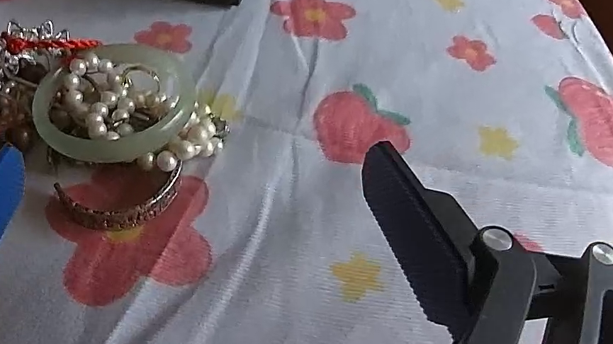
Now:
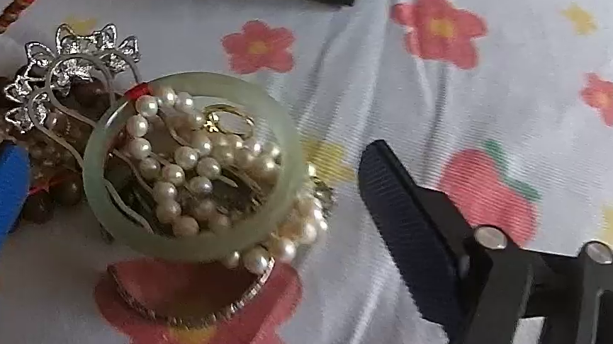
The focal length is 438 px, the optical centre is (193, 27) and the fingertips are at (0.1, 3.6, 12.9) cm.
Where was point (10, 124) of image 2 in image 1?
out of view
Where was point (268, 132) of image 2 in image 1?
[173, 87]
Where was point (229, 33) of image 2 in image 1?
[140, 30]
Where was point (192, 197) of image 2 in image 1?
[114, 122]
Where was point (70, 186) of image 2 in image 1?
[22, 134]
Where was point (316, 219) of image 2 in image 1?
[209, 130]
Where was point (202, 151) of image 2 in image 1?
[120, 95]
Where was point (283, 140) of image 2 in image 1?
[181, 87]
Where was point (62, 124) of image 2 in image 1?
[14, 90]
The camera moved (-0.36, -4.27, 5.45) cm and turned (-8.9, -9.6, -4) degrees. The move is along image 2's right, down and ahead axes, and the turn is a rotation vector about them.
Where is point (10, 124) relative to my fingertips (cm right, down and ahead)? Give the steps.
In image 1: out of view, so can't triangulate
Estimated depth ≈ 15.3 cm
Right of the camera ≈ -7.0 cm
Down from the camera ≈ 3.7 cm
From the fingertips = (right, down, depth) − fingertips = (-7.0, 3.7, 15.3) − (0.1, 3.6, 12.9) = (-7.1, 0.1, 2.4) cm
Between the fingers? no
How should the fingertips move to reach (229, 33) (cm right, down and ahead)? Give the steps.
In image 1: (140, 30)
Lens distortion: small
Without the rotation = (140, 30) rotated by (8.9, 9.6, 4) degrees = (216, -40)
Disparity in y = -40 − 33 = -73 px
Pixels from centre = -40 − 27 = -67 px
Depth = (focal length × move down − pixels from centre × move ahead) ÷ disparity = (438 × (-4.27) − (-67) × 5.45) ÷ (-73) = (-1870.26 − (-365.15)) ÷ (-73) = -1505.11 ÷ (-73) = 20.6 cm
Right of the camera = (x − centre x) × depth ÷ focal length = (229 − 193) × 20.6 ÷ 438 = 1.7 cm
Down from the camera = (y − centre y) × depth ÷ focal length = (33 − 27) × 20.6 ÷ 438 = 0.3 cm
From the fingertips = (right, down, depth) − fingertips = (1.7, 0.3, 20.6) − (0.1, 3.6, 12.9) = (1.6, -3.3, 7.7) cm
Between the fingers? no
